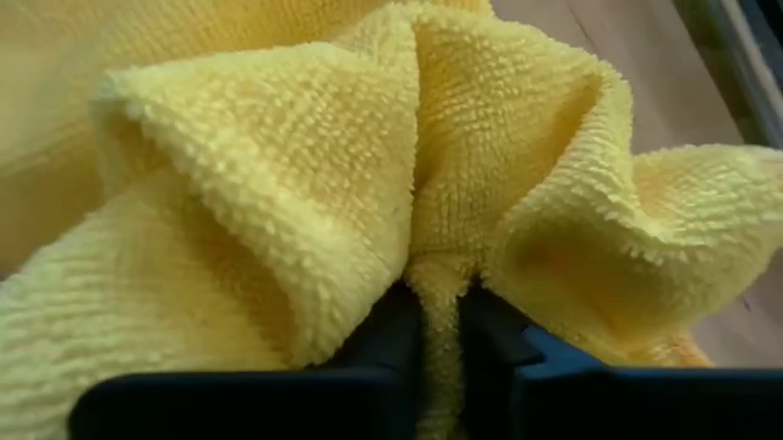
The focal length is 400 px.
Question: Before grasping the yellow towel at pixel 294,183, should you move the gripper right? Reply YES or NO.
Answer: NO

